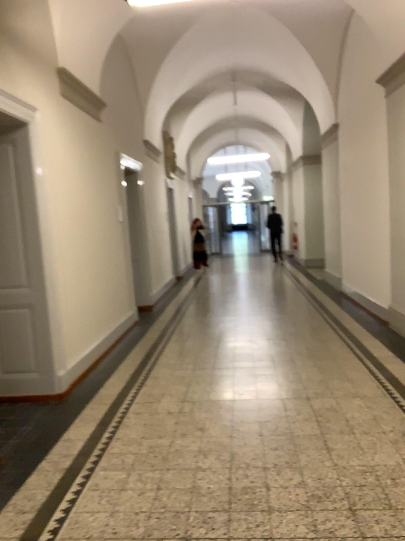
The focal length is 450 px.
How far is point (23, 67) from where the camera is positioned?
368 cm

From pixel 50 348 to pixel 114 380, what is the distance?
680 mm

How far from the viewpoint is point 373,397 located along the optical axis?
3535mm

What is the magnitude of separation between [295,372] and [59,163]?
2.98 meters

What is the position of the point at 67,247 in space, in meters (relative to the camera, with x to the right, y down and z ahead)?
(-1.33, -0.21, 4.44)

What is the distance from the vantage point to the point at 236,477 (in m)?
2.55

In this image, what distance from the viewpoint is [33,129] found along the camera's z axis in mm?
3736

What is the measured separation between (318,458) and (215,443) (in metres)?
0.66

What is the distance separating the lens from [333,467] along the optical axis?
261 cm

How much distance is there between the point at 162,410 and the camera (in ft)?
11.6

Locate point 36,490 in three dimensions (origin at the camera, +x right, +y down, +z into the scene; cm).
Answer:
(-94, 125, 256)

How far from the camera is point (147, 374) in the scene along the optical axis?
4379 mm

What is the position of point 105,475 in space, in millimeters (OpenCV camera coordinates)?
(-575, 1212, 2664)

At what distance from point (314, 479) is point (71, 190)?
11.3 feet

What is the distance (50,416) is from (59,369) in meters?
0.54

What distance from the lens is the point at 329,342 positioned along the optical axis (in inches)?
197

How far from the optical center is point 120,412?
3.55m

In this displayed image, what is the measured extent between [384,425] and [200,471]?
52.4 inches
